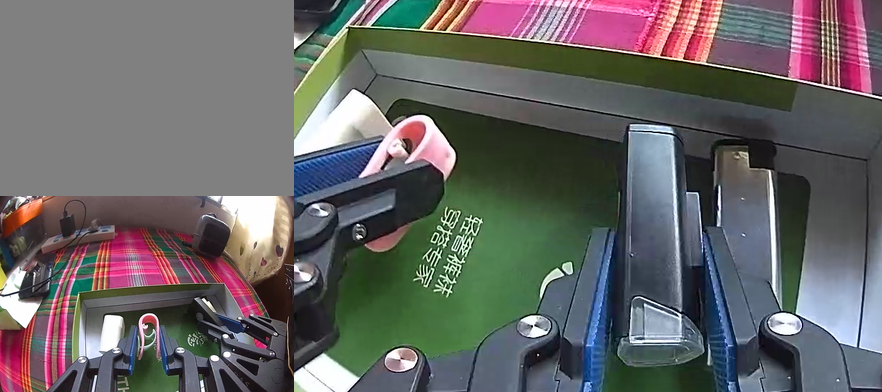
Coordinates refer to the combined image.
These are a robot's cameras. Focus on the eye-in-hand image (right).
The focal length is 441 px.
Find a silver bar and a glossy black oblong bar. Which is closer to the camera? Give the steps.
Silver bar: at (745, 202), depth: about 13.7 cm
Glossy black oblong bar: at (654, 224), depth: about 11.0 cm
Depths: 11.0 < 13.7
Closer to the camera: glossy black oblong bar
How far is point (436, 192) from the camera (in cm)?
13.1
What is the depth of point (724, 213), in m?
0.135
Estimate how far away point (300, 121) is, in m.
0.153
